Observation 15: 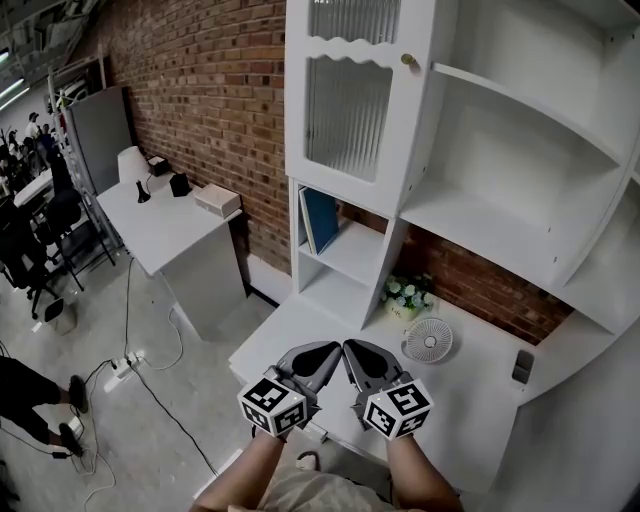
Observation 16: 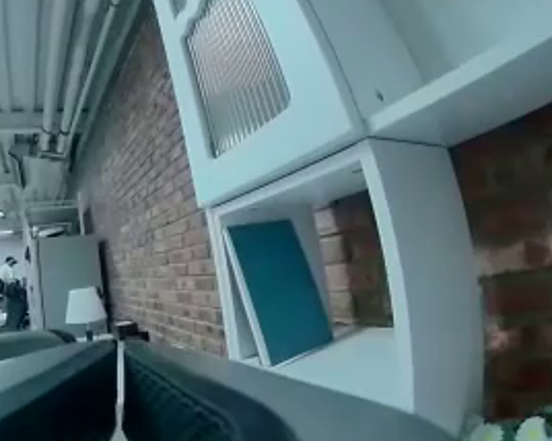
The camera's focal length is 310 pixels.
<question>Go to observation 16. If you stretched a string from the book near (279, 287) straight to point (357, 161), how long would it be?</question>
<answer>24.6 centimetres.</answer>
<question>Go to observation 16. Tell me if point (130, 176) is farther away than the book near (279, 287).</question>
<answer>Yes.</answer>
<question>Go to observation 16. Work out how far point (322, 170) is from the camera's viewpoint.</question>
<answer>34.4 centimetres.</answer>
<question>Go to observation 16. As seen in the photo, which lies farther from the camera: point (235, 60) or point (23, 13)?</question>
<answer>Point (23, 13).</answer>
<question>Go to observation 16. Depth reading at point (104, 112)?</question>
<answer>194.5 centimetres.</answer>
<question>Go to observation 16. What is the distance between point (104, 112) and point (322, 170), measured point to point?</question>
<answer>216.6 centimetres.</answer>
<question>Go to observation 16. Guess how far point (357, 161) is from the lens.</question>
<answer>31.7 centimetres.</answer>
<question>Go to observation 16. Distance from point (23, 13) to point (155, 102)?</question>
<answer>123.9 centimetres.</answer>
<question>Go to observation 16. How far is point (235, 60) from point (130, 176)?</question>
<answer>140.1 centimetres.</answer>
